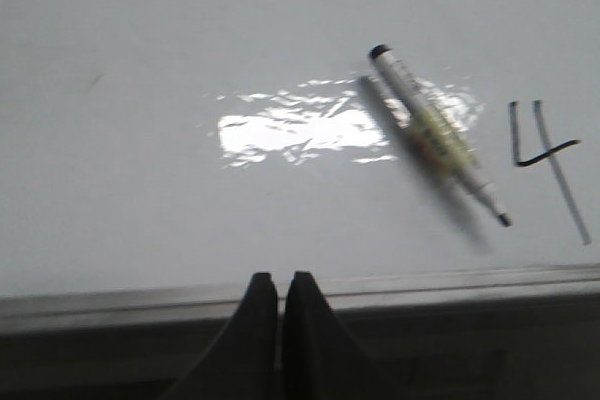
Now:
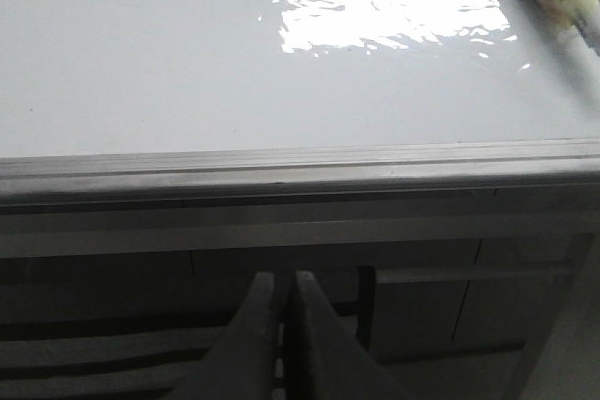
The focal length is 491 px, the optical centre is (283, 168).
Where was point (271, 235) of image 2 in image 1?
hidden
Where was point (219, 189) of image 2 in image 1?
[148, 328]
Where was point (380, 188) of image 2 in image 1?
hidden
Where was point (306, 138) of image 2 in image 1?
[233, 274]
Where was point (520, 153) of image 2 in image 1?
[422, 284]
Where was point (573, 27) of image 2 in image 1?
[453, 177]
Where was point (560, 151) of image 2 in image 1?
[455, 281]
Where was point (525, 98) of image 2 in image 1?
[422, 234]
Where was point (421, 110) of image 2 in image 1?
[335, 246]
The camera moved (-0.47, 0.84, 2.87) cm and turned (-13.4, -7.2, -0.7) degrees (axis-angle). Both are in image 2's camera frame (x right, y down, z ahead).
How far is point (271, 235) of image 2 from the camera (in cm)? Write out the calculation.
In image 1: hidden, so can't triangulate
Estimated depth ≈ 26.6 cm
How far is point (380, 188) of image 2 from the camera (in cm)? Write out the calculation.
In image 1: hidden, so can't triangulate
Estimated depth ≈ 23.9 cm
